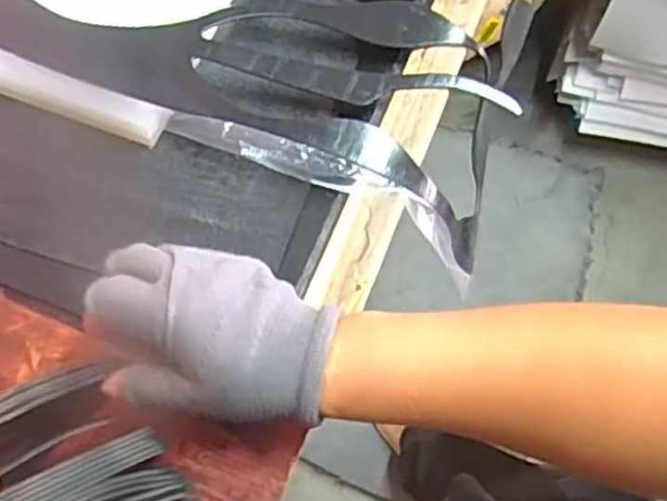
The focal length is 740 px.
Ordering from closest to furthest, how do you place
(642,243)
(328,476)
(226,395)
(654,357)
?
(654,357), (226,395), (328,476), (642,243)

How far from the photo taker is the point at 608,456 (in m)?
0.294

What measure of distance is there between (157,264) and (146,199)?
11.9cm

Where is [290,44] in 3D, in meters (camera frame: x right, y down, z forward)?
(-0.029, -0.140, 0.500)

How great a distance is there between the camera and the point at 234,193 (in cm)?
45.8

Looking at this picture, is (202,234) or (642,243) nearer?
(202,234)

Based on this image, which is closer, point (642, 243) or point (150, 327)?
point (150, 327)

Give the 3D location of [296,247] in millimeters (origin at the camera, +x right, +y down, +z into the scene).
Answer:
(-23, -2, 449)

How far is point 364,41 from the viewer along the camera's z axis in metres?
0.497

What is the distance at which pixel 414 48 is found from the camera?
1.609 ft

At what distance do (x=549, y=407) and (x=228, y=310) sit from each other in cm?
14.3

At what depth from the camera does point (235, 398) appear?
0.329m

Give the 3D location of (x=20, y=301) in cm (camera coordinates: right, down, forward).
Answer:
(-18.6, 3.0, 43.6)

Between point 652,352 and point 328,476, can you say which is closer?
point 652,352

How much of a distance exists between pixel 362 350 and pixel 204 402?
2.98 inches

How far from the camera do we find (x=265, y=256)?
1.464 ft

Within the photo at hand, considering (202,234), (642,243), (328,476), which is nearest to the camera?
(202,234)

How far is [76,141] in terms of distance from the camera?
0.463m

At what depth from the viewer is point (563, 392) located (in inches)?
11.78

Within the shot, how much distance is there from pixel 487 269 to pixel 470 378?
1.052 m

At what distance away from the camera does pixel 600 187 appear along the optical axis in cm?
145.4

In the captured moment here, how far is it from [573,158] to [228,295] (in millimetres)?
1291

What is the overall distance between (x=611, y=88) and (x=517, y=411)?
3.911 feet
